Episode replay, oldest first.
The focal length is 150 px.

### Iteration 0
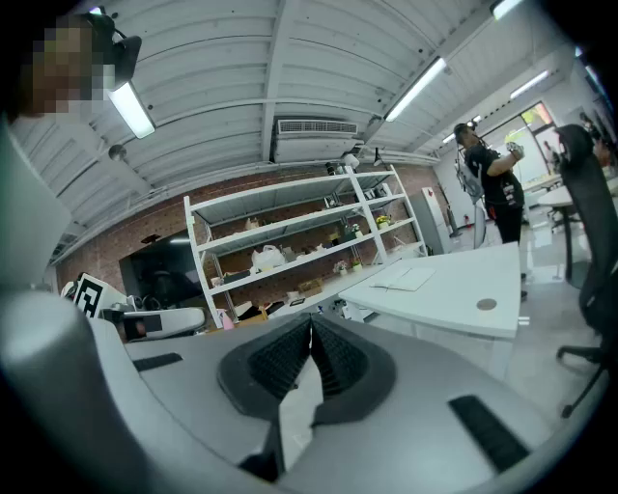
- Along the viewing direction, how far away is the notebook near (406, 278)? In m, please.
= 0.66
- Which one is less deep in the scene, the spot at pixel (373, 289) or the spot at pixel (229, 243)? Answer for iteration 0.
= spot at pixel (373, 289)
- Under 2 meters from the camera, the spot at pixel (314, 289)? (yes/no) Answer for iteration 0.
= yes

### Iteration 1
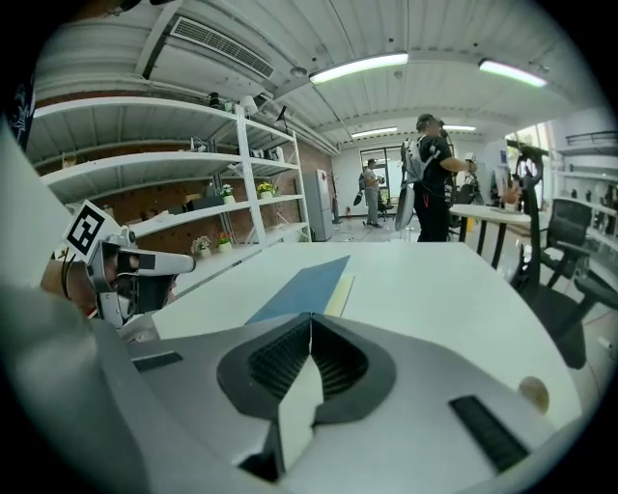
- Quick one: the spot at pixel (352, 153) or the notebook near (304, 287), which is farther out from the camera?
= spot at pixel (352, 153)
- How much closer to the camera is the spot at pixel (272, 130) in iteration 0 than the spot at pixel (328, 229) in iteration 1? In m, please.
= 1.47
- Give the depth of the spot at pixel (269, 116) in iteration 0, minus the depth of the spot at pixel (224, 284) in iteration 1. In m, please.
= 0.97
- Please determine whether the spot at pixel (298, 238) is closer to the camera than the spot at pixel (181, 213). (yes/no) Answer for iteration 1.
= no
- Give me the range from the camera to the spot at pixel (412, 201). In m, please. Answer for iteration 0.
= 2.72
